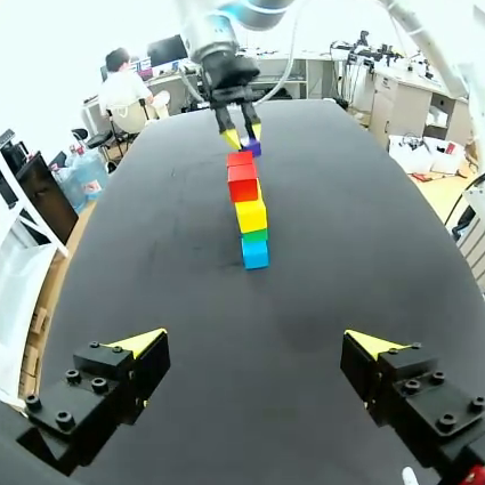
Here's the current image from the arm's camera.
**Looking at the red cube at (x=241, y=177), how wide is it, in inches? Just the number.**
1.2

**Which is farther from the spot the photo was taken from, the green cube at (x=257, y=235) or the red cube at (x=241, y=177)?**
green cube

